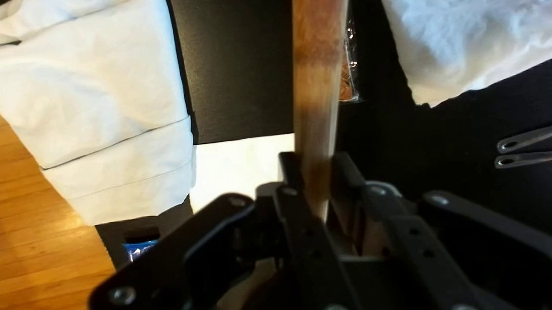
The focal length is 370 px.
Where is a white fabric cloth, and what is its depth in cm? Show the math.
Pixel: (81, 86)
Opposite edges: (30, 151), (172, 30)
Size in the image = √((172 - 30)² + (151 - 30)²) = 187 px
Physical size ≈ 22.5 cm
Depth = focal length · physical size / size in the image = 370 · 22.5 / 187 = 44.5 cm
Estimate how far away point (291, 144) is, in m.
0.47
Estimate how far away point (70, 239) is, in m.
1.39
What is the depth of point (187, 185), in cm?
45.3
